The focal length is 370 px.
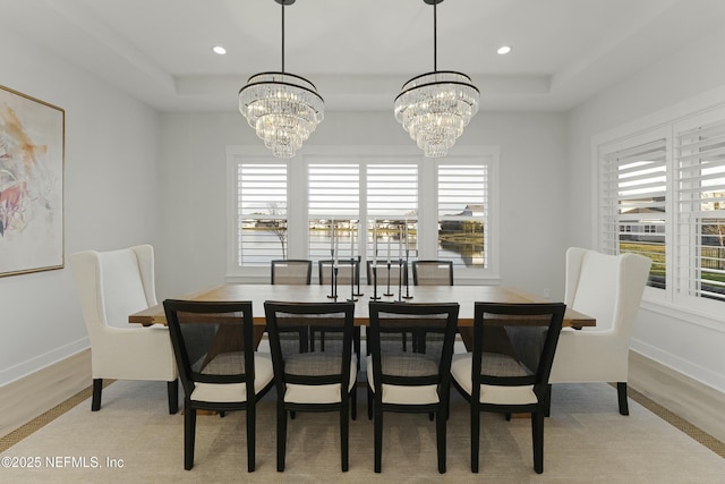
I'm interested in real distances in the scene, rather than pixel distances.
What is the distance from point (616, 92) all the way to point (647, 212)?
4.28 feet

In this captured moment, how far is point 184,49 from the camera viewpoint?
11.4ft

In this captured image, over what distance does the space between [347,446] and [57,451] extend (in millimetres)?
1588

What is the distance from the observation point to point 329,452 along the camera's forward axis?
2.02 meters

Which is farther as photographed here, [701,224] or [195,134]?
[195,134]

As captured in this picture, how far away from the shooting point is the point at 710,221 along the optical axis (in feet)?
9.86

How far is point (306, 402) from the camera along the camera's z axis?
6.10 feet

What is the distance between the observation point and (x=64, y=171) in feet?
11.2

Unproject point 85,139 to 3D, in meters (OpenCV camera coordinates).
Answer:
(-2.74, -1.01, 3.65)

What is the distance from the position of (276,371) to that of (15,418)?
1898 millimetres

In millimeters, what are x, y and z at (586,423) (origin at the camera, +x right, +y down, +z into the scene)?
(1410, 1142, 2324)

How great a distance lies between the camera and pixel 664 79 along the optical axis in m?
3.29

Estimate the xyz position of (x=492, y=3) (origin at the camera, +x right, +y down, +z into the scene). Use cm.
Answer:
(98, -179, 278)

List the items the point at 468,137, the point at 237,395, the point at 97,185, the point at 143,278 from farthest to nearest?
1. the point at 468,137
2. the point at 97,185
3. the point at 143,278
4. the point at 237,395

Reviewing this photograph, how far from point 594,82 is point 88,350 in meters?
5.83

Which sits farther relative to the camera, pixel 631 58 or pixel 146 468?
pixel 631 58

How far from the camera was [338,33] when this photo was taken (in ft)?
10.5

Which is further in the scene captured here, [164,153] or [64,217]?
[164,153]

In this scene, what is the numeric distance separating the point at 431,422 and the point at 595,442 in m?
0.93

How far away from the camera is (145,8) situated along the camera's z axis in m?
2.83

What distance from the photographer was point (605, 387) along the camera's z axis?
2834 mm

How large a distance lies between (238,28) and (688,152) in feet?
13.1

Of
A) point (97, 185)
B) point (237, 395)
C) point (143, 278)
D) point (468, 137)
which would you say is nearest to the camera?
point (237, 395)
